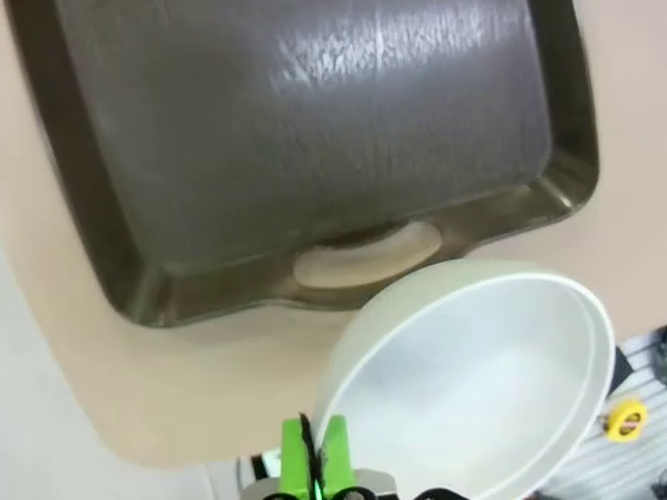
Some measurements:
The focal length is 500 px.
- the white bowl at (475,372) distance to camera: 16.8 cm.
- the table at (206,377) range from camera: 30.0 cm.
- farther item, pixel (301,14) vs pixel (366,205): Pixel (366,205).
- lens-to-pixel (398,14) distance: 23.8 cm.
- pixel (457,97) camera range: 25.9 cm.
